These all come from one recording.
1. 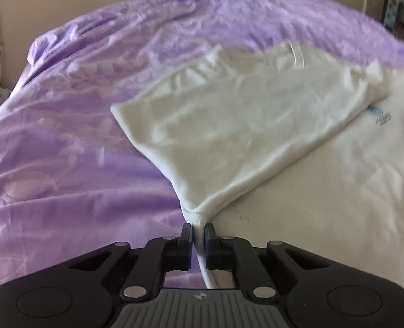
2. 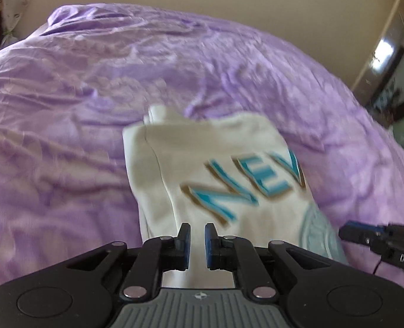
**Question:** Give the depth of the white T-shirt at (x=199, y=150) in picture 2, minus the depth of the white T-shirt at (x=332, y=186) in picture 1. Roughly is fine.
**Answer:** 3 in

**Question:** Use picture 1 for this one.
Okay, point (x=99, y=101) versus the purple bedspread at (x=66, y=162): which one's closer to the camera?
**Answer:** the purple bedspread at (x=66, y=162)

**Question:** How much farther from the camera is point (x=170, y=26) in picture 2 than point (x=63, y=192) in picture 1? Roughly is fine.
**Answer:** 21 in

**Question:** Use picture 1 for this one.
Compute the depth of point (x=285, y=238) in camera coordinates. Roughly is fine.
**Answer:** 7 in

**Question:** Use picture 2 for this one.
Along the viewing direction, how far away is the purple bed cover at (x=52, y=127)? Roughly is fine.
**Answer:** 10 in

